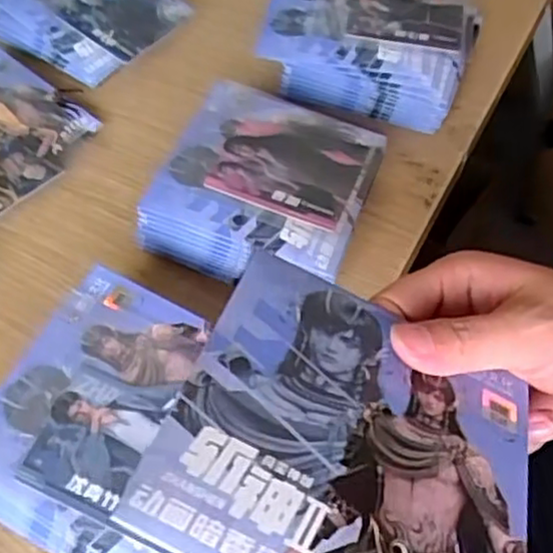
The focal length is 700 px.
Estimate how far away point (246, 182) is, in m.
0.461
